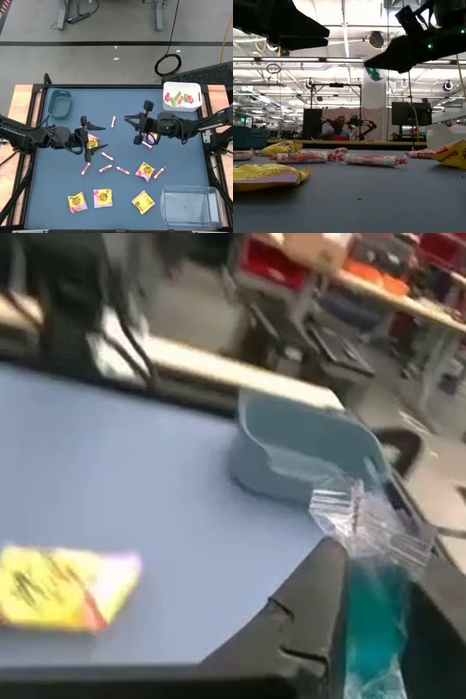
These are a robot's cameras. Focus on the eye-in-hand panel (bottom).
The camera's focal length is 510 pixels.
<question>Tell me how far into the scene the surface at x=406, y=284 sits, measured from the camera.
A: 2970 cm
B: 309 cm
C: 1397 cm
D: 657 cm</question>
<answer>B</answer>
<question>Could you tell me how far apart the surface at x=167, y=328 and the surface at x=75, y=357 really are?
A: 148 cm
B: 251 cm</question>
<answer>B</answer>
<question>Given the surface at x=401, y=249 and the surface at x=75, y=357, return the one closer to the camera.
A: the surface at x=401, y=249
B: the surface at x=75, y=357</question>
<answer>B</answer>
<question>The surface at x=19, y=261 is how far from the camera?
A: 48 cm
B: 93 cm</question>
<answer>A</answer>
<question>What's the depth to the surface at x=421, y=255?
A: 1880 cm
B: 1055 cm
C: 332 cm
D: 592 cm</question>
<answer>C</answer>
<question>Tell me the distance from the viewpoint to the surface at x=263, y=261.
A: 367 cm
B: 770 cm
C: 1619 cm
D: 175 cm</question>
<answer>A</answer>
